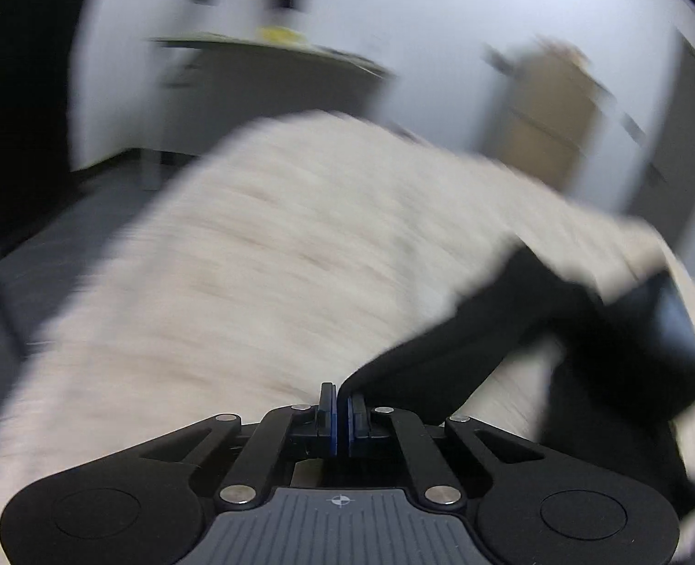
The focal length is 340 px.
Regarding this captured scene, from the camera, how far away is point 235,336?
182 mm

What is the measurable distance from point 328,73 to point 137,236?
4.844 feet

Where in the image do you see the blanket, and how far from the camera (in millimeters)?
(260, 272), 236 millimeters

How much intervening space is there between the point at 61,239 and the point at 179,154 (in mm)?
871

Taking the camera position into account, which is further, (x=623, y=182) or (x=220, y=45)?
(x=623, y=182)

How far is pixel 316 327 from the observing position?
0.212 m

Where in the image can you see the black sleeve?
(426,354)

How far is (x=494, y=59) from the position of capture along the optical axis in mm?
1289

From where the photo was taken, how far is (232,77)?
4.660ft

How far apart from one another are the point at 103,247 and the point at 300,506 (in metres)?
1.286

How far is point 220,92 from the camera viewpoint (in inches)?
57.60

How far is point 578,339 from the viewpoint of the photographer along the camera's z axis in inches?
9.50

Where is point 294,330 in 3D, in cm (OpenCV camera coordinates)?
(-3.1, 2.8, 20.3)

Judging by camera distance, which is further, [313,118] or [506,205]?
[313,118]

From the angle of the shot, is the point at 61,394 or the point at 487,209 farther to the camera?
the point at 487,209

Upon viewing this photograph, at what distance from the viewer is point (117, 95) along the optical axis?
50.97 inches

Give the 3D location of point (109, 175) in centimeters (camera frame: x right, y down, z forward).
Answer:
(-122.7, -59.0, 143.2)

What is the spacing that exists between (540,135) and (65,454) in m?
1.510

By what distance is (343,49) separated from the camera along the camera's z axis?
1333 mm
